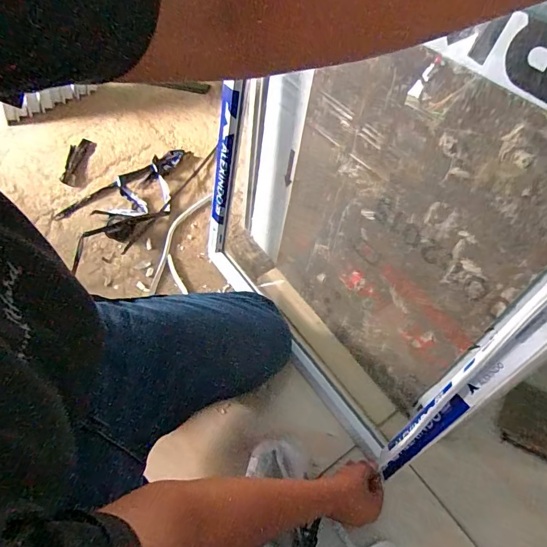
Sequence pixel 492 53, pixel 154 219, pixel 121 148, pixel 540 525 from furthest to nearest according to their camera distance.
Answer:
pixel 121 148 → pixel 154 219 → pixel 540 525 → pixel 492 53

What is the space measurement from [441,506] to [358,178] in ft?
1.78

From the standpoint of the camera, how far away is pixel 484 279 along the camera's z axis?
1.651 feet

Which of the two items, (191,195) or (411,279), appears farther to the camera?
(191,195)

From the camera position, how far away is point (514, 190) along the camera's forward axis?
43.2cm

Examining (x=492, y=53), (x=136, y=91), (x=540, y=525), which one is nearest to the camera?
(x=492, y=53)

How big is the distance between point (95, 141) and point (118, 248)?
44.0 cm

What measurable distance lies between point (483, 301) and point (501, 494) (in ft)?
1.23

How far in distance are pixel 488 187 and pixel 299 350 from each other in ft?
1.50

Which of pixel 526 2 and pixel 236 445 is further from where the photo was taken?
pixel 236 445

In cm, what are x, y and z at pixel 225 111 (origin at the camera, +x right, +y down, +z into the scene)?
(-8.3, -27.6, 69.7)

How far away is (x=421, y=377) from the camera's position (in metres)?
0.67

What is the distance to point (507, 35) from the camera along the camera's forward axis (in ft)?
1.26

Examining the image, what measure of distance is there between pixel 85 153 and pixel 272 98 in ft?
2.35

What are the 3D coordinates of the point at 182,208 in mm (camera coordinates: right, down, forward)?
(-241, -171, 1077)

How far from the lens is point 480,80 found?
1.384 ft

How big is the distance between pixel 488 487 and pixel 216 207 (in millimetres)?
696

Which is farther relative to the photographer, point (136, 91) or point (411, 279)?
point (136, 91)

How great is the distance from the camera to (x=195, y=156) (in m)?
1.19

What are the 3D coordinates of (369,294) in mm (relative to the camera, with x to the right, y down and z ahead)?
(164, 36, 696)

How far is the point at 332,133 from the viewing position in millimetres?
620

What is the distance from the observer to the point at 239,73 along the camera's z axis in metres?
0.29

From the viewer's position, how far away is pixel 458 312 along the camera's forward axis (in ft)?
1.83
